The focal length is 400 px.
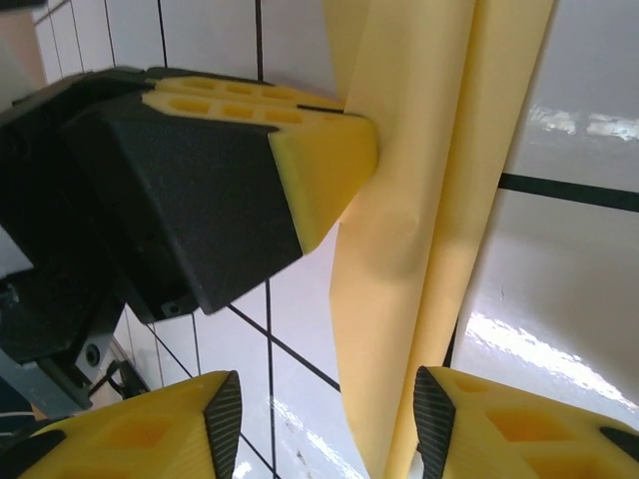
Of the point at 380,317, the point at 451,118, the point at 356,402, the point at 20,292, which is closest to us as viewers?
the point at 20,292

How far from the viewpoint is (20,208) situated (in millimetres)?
77

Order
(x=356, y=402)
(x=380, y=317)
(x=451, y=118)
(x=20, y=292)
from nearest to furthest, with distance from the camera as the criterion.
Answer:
(x=20, y=292) → (x=451, y=118) → (x=380, y=317) → (x=356, y=402)

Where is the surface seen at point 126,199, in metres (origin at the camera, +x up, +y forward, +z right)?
(0.011, 0.097, -0.048)

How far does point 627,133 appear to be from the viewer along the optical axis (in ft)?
0.258

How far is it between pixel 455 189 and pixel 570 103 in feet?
0.110

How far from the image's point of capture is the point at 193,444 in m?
0.065

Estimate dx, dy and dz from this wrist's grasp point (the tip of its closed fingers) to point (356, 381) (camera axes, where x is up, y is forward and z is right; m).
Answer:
(-0.019, 0.060, 0.013)

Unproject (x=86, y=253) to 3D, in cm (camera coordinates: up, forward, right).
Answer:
(-0.3, 9.8, -5.8)

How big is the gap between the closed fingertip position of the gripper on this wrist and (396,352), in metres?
0.047

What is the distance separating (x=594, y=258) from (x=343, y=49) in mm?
95

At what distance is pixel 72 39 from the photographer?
1.232ft

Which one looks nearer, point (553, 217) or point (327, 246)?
point (553, 217)

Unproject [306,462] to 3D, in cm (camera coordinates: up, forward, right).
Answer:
(-11.8, 21.1, -0.7)

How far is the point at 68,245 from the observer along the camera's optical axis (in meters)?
0.091

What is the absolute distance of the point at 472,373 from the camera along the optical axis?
11.9 cm

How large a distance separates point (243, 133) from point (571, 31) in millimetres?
73

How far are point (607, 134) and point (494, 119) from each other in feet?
0.080

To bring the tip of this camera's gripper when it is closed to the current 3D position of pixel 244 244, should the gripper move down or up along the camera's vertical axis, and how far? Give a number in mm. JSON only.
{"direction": "up", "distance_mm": 34}

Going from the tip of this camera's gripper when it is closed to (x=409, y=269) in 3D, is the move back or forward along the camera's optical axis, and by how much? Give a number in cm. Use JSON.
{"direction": "forward", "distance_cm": 2.8}

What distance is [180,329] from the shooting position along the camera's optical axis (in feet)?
1.053

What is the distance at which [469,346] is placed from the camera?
11.8cm

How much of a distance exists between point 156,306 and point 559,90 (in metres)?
0.119

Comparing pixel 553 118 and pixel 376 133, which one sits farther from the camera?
pixel 376 133

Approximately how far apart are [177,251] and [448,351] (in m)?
0.087

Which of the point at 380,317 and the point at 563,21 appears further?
the point at 380,317

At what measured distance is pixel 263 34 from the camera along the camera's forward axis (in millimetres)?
158
